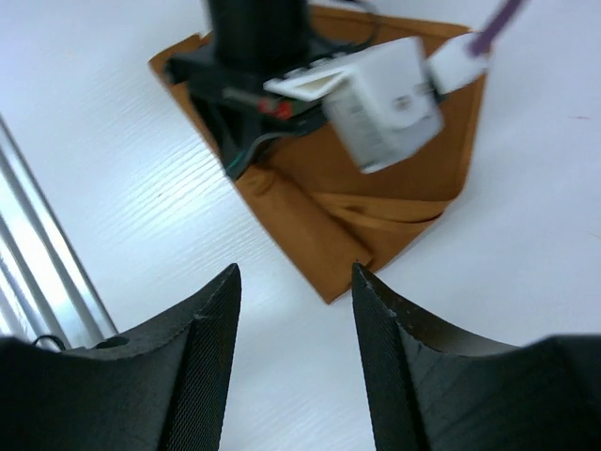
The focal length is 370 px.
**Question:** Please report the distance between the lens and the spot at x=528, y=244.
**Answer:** Depth: 0.289 meters.

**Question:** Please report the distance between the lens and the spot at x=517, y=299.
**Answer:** Depth: 0.288 meters.

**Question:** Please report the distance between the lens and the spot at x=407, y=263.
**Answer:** Depth: 0.297 meters.

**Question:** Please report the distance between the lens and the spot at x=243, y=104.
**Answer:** Depth: 0.195 meters.

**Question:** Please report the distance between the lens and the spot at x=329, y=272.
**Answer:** Depth: 0.290 meters.

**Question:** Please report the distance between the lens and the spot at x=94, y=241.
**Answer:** Depth: 0.319 meters.

